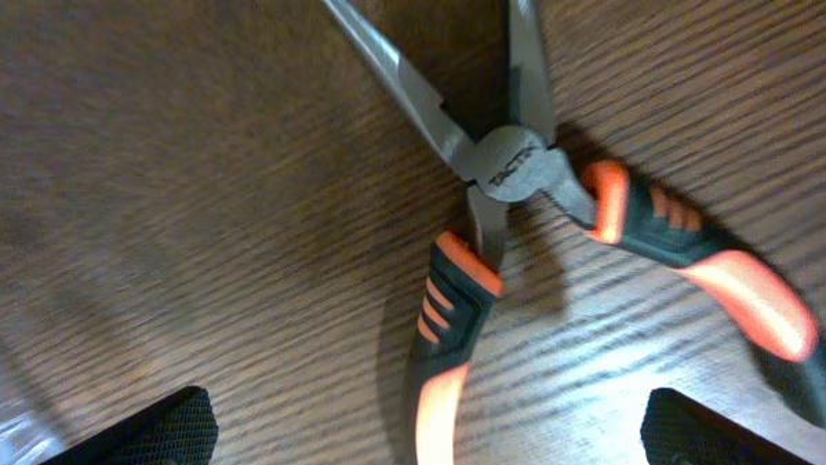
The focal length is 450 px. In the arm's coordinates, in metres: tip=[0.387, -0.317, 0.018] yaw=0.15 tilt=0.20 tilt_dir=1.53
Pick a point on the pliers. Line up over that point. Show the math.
Pliers: at (510, 164)
Where the gripper would land: (424, 388)
Gap right in the image ≈ 0.018 m
Gap up in the image ≈ 0.051 m
Image right, in the arm's axes = (cos(yaw), sin(yaw)) = (cos(0.15), sin(0.15)) = (0.989, 0.149)
Image up, in the arm's axes = (-sin(yaw), cos(yaw)) = (-0.149, 0.989)
Move = gap right × image right + gap up × image up = 0.018 × (0.989, 0.149) + 0.051 × (-0.149, 0.989) = (0.010, 0.053) m
New position = tip + move = (0.387, -0.317) + (0.010, 0.053) = (0.397, -0.264) m
Distance to move = √(0.010² + 0.053²) = 0.054 m
Already lined up (within 0.02 m)? 0.054 ≥ 0.02, so no
